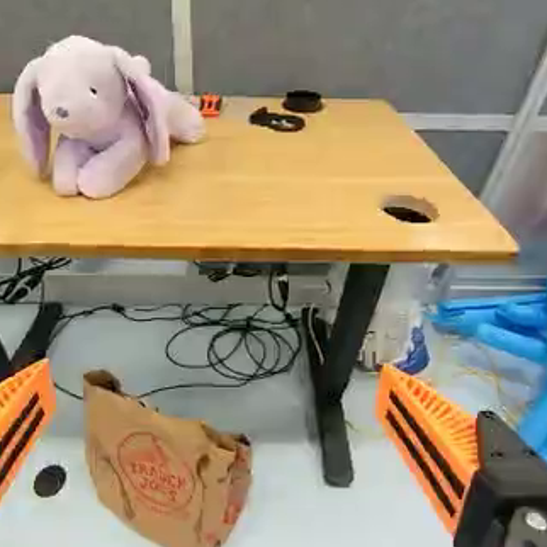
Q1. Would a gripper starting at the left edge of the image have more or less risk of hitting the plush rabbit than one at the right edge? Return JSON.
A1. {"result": "more"}

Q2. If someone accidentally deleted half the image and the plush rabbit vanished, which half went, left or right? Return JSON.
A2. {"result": "left"}

